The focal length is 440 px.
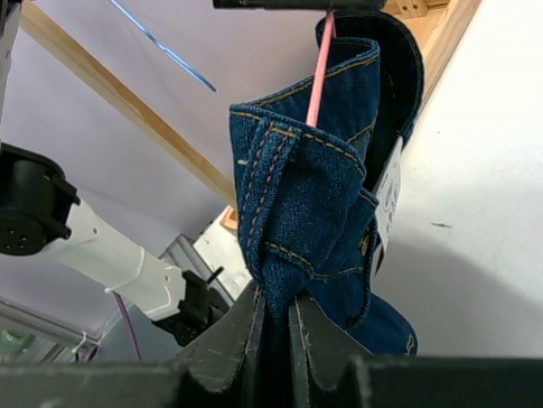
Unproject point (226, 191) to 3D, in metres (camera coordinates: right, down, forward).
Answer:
(-0.064, -0.018, 0.634)

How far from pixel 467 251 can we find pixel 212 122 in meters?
0.528

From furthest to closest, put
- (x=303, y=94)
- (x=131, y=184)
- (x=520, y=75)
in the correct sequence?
1. (x=131, y=184)
2. (x=520, y=75)
3. (x=303, y=94)

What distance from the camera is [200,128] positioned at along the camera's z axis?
862mm

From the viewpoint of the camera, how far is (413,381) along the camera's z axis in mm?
31

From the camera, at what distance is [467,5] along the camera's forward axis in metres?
0.773

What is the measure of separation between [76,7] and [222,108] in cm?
29.5

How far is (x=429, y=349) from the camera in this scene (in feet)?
1.680

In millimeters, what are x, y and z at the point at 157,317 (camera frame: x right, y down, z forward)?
(-156, 156, 597)

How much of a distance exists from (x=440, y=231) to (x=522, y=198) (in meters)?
0.107

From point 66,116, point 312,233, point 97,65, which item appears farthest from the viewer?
point 66,116

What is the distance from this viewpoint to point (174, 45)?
773 mm

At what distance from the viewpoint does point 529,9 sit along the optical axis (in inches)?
28.43

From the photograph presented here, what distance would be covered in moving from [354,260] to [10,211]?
37.5 centimetres

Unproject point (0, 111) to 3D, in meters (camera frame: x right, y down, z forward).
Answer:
(-0.227, -0.077, 0.374)

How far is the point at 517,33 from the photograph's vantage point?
0.708m

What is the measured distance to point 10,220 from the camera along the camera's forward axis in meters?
0.418

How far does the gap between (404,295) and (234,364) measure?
0.535 metres

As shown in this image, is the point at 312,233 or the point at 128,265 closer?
the point at 312,233

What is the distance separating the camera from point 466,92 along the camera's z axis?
2.300ft

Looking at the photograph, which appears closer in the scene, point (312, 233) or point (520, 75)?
point (312, 233)

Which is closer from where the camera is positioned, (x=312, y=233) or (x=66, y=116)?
(x=312, y=233)

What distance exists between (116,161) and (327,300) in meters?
0.721
